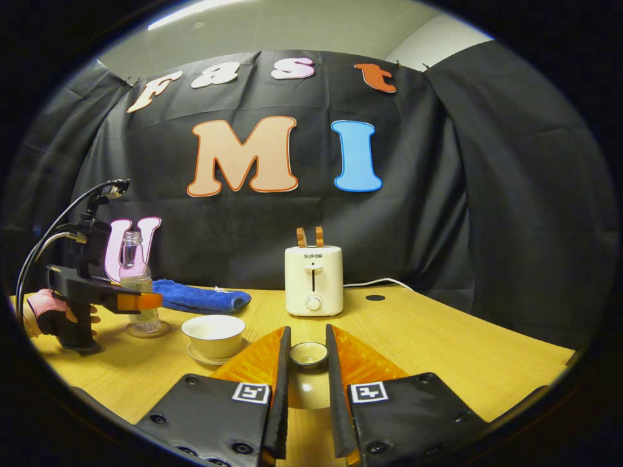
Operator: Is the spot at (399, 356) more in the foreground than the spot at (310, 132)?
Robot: Yes.
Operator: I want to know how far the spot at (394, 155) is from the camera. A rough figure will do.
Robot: Approximately 68 cm.
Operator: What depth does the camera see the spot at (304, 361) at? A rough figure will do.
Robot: Approximately 10 cm.
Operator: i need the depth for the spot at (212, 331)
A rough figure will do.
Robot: Approximately 25 cm.
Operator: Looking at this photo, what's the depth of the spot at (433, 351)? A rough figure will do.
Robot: Approximately 22 cm.
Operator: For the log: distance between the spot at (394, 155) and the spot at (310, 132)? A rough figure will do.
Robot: Approximately 32 cm.
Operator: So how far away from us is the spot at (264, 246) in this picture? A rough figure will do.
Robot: Approximately 69 cm.
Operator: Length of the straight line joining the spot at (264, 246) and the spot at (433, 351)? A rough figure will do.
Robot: Approximately 60 cm.
